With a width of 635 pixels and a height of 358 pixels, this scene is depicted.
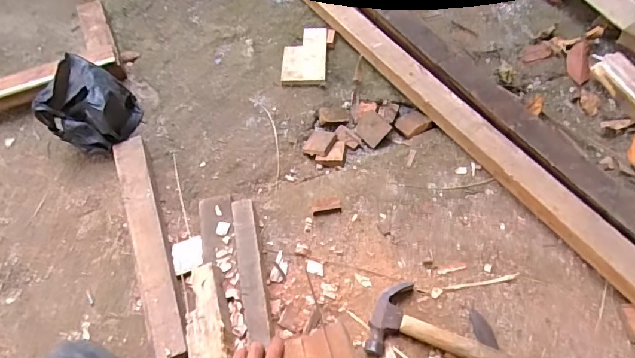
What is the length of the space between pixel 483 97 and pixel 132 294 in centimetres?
75.9

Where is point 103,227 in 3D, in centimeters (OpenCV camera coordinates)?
(-41.2, 9.3, 85.1)

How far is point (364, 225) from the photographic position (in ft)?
2.659

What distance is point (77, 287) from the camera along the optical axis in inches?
30.88

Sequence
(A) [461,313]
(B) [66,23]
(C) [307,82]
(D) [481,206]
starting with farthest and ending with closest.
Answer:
(B) [66,23], (C) [307,82], (D) [481,206], (A) [461,313]

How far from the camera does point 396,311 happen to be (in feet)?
2.301

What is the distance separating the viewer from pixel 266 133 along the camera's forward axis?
93.6cm

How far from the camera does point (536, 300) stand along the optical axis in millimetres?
726

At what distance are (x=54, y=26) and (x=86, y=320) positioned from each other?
0.827 meters

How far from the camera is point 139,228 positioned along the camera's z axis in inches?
31.24

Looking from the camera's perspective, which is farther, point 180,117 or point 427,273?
point 180,117

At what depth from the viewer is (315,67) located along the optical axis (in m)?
1.019

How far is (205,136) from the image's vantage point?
937mm

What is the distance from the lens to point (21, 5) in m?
1.224

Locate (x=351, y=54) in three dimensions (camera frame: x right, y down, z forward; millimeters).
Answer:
(81, -293, 1046)

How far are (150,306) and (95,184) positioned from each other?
31.8 cm

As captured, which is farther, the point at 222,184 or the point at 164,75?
the point at 164,75

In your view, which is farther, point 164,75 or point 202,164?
point 164,75

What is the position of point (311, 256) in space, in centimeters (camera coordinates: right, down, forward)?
(-1.0, 13.8, 78.6)

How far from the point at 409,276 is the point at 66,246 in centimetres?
63.6

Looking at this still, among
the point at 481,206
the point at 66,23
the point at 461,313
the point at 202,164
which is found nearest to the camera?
the point at 461,313

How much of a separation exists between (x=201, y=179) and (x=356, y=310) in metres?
0.398

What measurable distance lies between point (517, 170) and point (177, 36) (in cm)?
84.7
